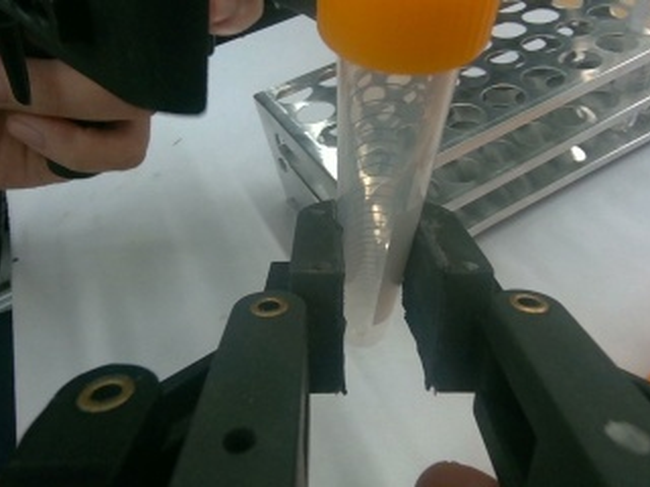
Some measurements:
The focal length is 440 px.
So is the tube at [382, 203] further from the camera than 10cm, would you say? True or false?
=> false
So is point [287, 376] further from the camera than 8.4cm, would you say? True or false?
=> false
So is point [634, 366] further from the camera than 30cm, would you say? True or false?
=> false
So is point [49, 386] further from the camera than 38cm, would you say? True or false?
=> false
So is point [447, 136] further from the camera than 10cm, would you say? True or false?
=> true
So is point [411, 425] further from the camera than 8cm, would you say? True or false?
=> true
